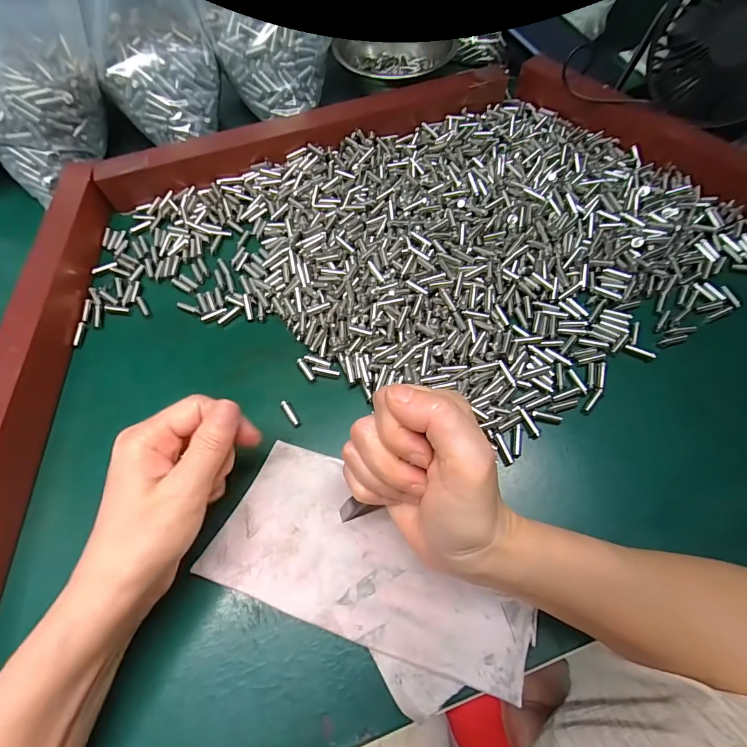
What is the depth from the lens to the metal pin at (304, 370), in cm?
29.4
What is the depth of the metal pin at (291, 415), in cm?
28.0
